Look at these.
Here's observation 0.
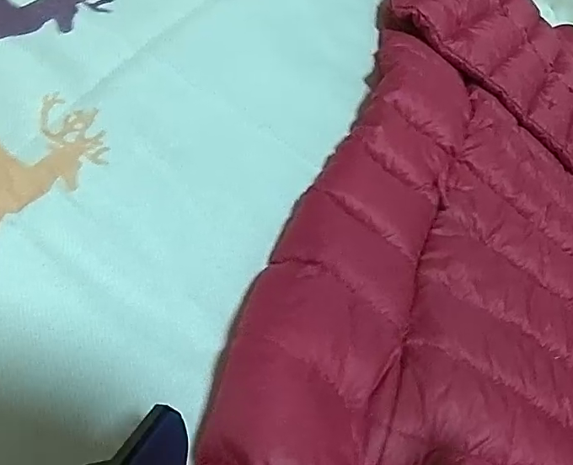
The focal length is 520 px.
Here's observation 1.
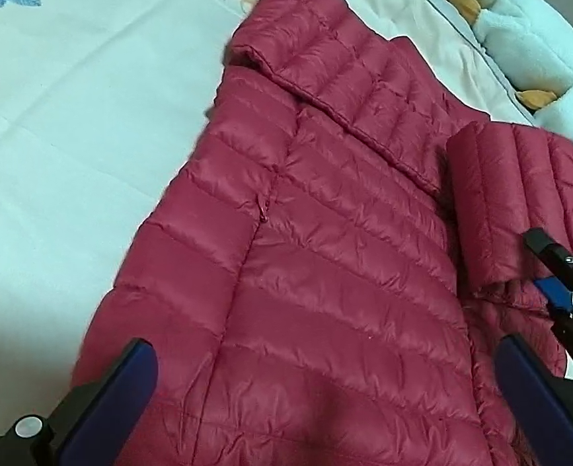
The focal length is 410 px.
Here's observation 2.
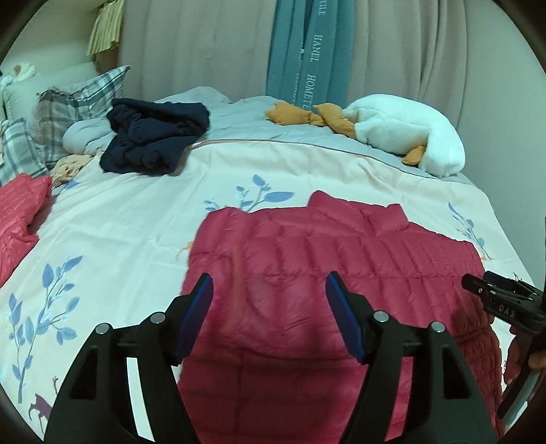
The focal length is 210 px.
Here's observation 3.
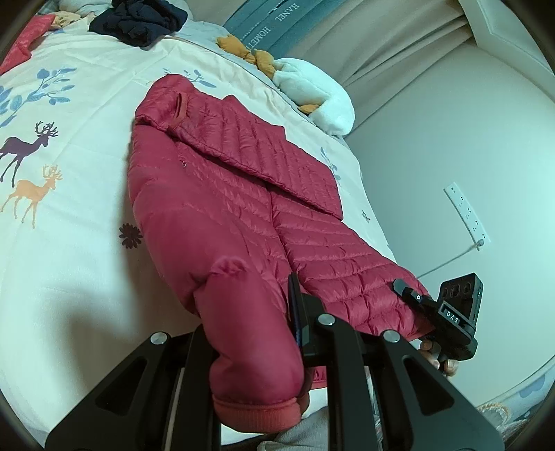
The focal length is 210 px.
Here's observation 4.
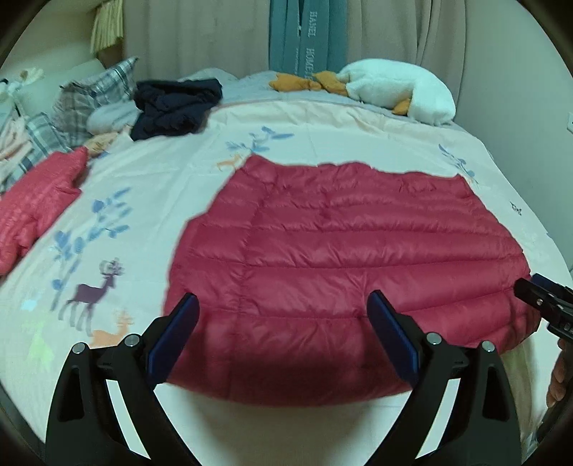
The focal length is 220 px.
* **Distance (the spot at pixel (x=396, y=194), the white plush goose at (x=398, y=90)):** 62.1 cm
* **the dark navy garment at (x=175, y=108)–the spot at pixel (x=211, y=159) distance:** 25.0 cm
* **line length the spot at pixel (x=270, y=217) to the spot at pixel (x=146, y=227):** 19.3 cm
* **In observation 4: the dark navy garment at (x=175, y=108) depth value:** 47.9 cm
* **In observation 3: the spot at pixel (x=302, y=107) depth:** 80.3 cm
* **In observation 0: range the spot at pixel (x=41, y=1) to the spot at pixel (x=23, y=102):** 5.5 cm
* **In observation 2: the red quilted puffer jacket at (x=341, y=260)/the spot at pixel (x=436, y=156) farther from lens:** The spot at pixel (x=436, y=156)
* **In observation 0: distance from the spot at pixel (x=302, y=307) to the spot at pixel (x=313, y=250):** 2.5 cm
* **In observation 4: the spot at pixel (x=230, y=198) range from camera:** 22.2 cm
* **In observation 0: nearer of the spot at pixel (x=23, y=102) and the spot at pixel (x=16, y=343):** The spot at pixel (x=16, y=343)
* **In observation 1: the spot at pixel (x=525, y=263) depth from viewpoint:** 24.9 cm
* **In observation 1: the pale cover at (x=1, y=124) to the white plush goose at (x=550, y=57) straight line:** 89.6 cm
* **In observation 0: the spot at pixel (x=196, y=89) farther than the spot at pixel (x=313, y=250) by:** 3.0 cm
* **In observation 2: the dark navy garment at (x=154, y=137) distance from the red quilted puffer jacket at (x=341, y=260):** 45.5 cm
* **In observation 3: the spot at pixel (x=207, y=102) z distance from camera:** 27.4 cm
